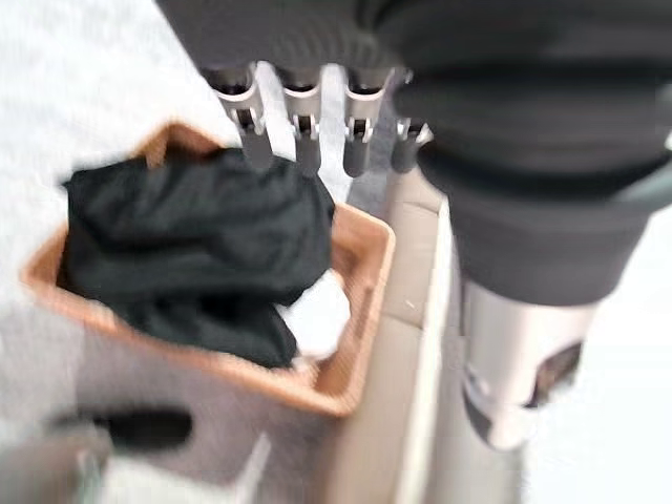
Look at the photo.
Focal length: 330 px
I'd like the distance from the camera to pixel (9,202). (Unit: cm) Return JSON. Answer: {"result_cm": 54}
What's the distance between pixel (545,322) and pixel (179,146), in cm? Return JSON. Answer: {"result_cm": 53}
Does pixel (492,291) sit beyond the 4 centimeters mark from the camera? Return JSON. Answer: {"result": true}
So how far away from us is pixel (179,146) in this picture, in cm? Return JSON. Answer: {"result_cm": 49}
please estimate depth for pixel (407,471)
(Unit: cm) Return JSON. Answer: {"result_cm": 41}
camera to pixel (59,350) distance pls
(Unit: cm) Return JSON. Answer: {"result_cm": 50}
